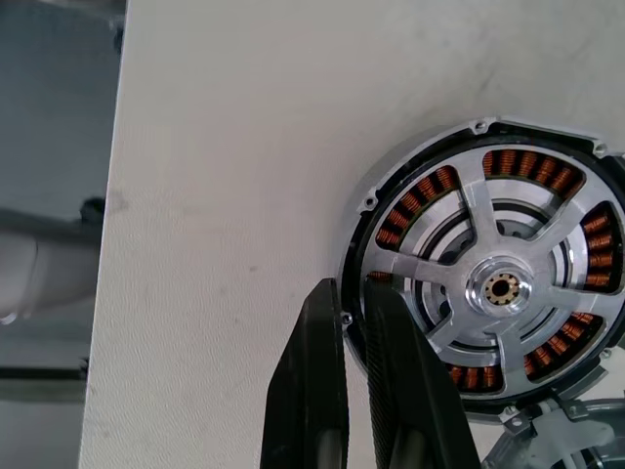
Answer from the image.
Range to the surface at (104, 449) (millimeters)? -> about 122 millimeters
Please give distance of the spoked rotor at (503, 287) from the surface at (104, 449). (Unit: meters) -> about 0.13 meters
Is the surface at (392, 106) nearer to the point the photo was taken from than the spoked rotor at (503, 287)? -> no
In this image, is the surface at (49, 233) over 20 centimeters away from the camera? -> yes
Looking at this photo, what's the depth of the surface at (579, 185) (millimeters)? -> about 101 millimeters
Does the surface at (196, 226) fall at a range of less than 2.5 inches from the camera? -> no
